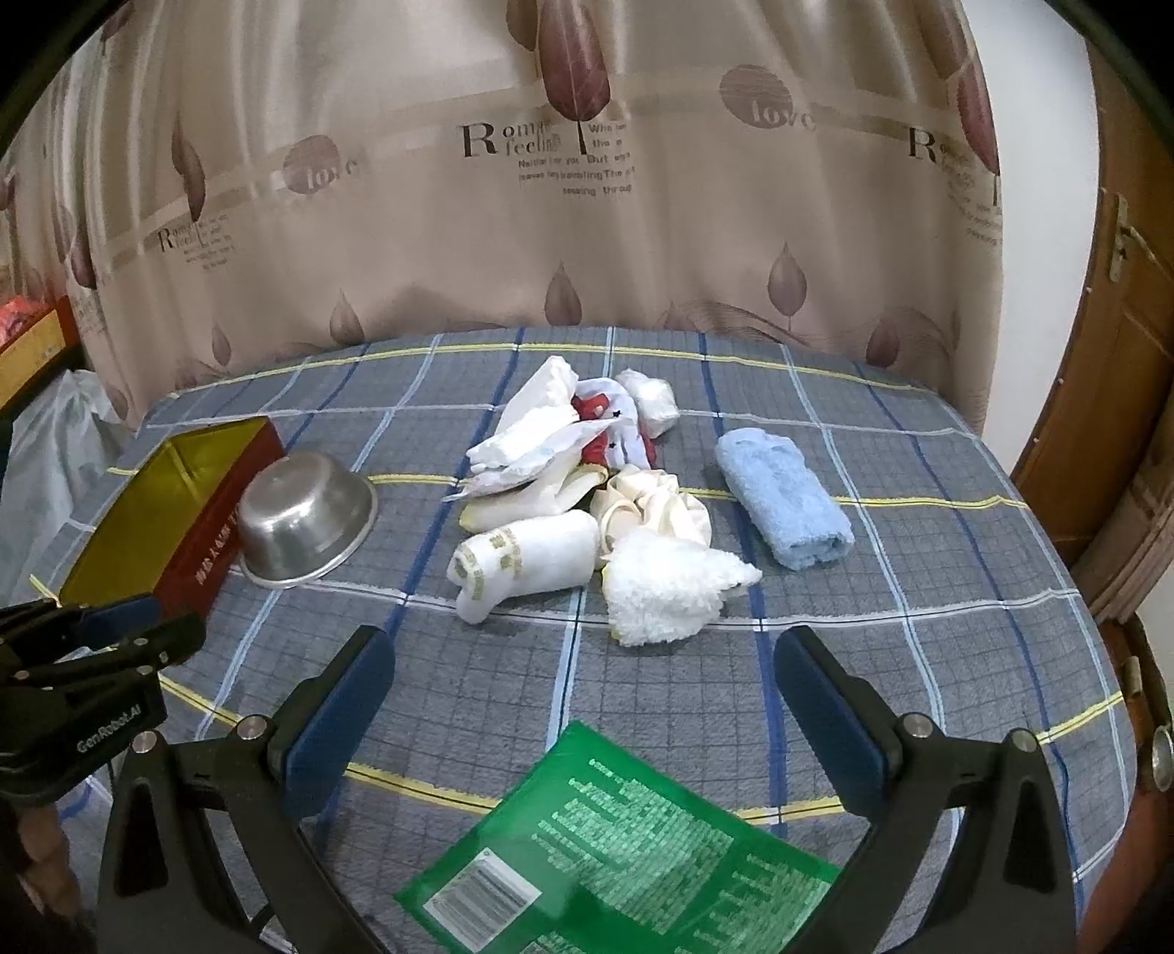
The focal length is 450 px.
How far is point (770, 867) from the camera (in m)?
0.097
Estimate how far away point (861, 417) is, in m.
0.404
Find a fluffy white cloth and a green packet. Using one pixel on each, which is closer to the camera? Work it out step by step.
Fluffy white cloth: pixel (666, 588), depth ≈ 20.5 cm
Green packet: pixel (596, 856), depth ≈ 10.6 cm
Compare the depths: 10.6 < 20.5
Closer to the camera: green packet
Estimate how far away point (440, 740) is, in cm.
19.2
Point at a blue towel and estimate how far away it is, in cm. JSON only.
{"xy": [805, 528], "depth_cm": 24.9}
